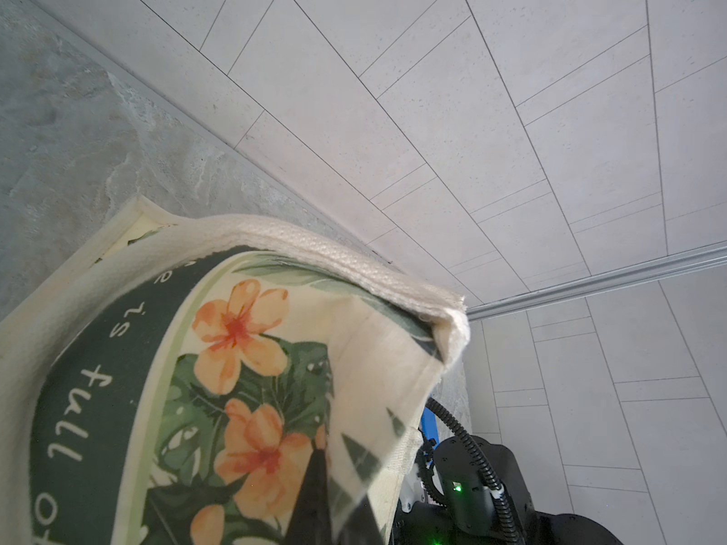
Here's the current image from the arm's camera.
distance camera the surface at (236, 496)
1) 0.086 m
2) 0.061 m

1) 0.086 m

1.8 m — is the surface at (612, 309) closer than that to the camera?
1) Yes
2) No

1) Yes

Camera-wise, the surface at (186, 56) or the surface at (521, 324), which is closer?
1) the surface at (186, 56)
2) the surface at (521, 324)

1) the surface at (186, 56)

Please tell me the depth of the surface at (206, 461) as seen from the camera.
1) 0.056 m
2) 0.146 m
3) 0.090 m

3) 0.090 m

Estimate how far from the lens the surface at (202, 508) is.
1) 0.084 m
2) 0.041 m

1) 0.084 m

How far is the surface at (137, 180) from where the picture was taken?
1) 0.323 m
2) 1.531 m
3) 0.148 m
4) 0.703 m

1) 0.323 m

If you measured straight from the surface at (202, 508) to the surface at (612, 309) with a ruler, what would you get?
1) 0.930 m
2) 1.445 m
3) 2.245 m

1) 0.930 m

